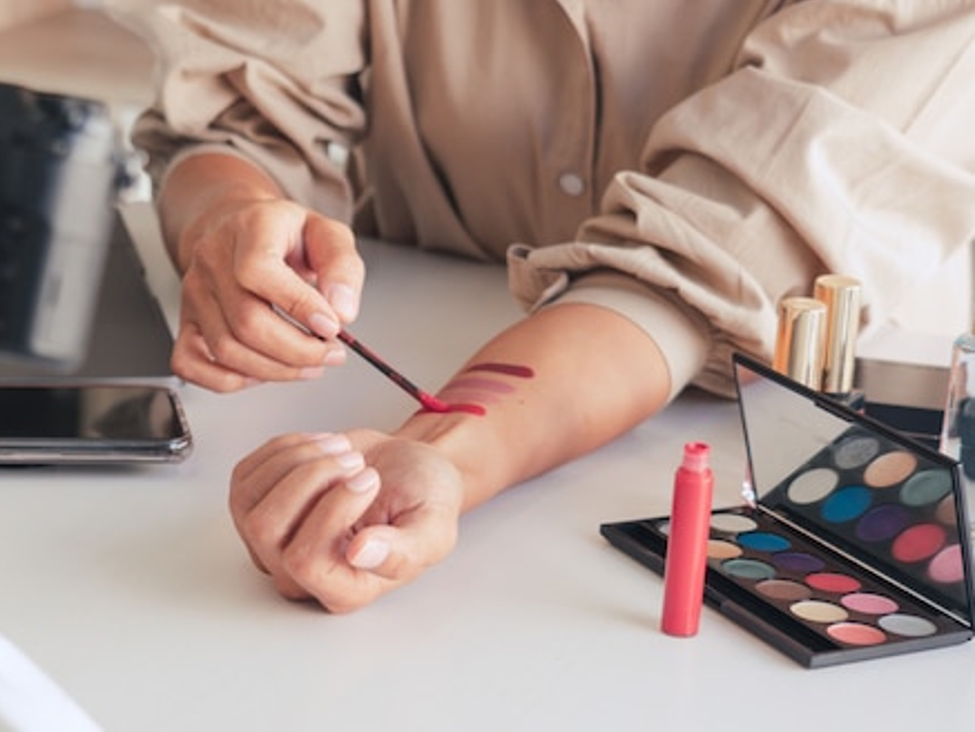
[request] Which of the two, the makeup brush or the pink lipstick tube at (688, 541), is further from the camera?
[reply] The makeup brush.
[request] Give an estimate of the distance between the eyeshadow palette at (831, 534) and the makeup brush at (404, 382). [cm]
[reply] ~18.1 centimetres.
